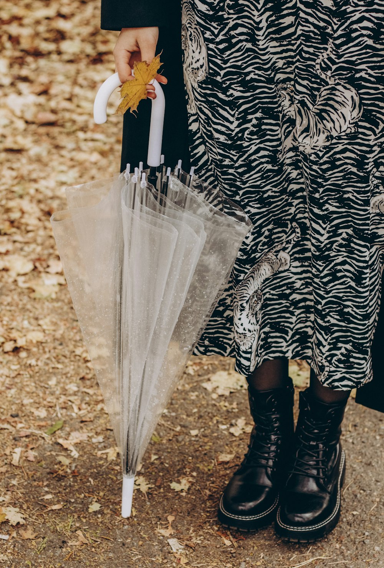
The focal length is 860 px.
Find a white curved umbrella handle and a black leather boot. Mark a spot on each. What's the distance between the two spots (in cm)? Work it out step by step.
White curved umbrella handle: pixel (154, 115), depth: about 146.0 cm
Black leather boot: pixel (261, 462), depth: about 171.1 cm
Gap in the image plane: about 67.3 cm
Depth gap = 171.1 - 146.0 = 25.1 cm
Distance = sqrt(gap in the image plane^2 + depth gap^2) = sqrt(67.3^2 + 25.1^2) = 71.8 cm
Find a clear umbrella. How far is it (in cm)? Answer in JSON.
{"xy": [143, 284], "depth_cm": 145.2}
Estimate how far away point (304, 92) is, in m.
1.417
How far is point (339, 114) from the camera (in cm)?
139.5
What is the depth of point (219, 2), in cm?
139.5
